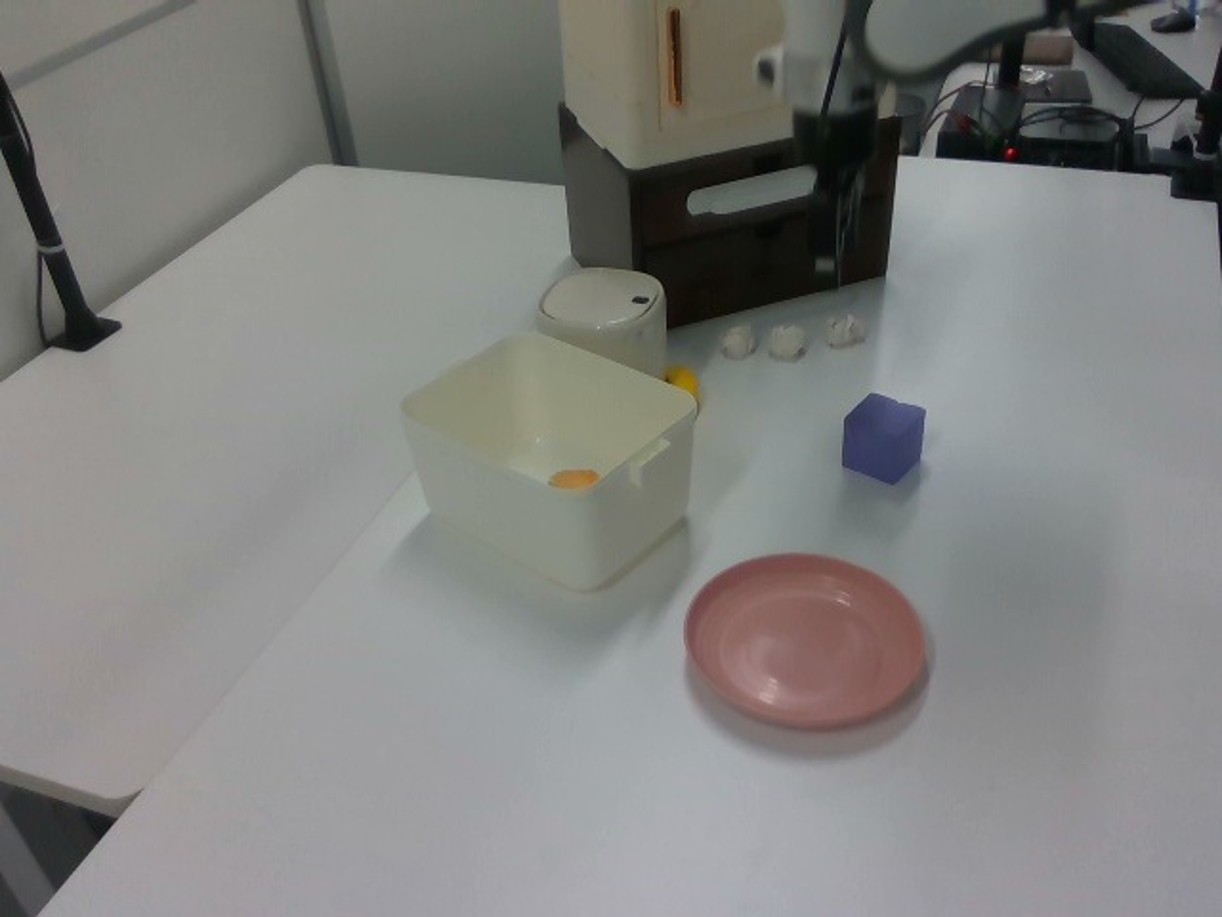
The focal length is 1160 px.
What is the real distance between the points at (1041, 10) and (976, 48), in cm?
4.9
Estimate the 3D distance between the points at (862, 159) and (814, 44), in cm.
11.5
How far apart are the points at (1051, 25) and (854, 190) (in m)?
0.26
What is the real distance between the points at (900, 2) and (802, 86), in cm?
16.6
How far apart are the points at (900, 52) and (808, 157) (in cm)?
19.2
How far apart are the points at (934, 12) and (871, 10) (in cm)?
4.5
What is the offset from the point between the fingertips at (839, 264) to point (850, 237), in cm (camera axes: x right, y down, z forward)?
1.7, -3.1, 2.7
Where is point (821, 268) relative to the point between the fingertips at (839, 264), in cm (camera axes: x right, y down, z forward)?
-2.7, 1.3, -5.6
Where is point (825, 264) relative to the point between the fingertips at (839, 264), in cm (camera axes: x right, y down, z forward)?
-2.4, 1.0, -5.9
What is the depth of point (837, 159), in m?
1.02
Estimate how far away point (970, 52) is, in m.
0.85
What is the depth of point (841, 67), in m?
0.97
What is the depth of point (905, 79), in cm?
87.2
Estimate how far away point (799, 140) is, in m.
1.04
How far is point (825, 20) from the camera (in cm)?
94.7
